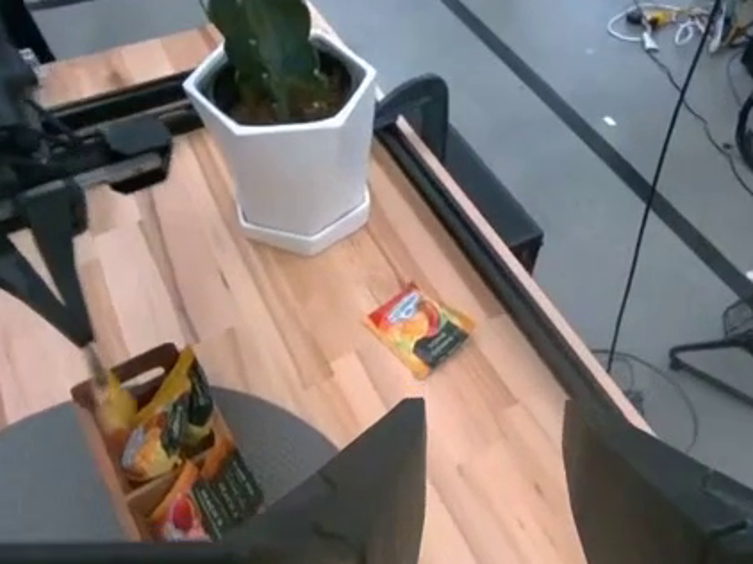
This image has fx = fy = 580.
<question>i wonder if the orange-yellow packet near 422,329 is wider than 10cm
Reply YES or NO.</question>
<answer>NO.</answer>
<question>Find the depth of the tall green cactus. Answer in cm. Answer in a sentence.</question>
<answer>It's 38.6cm away.</answer>
